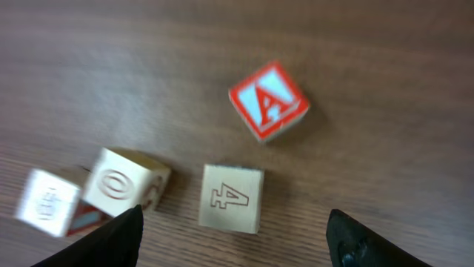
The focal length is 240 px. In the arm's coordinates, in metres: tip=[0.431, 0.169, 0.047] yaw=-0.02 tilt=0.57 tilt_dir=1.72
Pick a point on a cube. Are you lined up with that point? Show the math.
Cube: pixel (232, 185)
Spot straight below the gripper: (239, 209)
Error right in the image ≈ -0.004 m
Error up in the image ≈ 0.012 m
Image right, in the arm's axes = (cos(yaw), sin(yaw)) = (cos(-0.02), sin(-0.02)) = (1.000, -0.020)
Image up, in the arm's axes = (-sin(yaw), cos(yaw)) = (0.020, 1.000)
Move = error right × image right + error up × image up = -0.004 × (1.000, -0.020) + 0.012 × (0.020, 1.000) = (-0.004, 0.012) m
New position = tip + move = (0.431, 0.169) + (-0.004, 0.012) = (0.427, 0.181) m
Distance to move = √((-0.004)² + 0.012²) = 0.013 m
Lined up (within 0.02 m)? 0.013 < 0.02, so yes
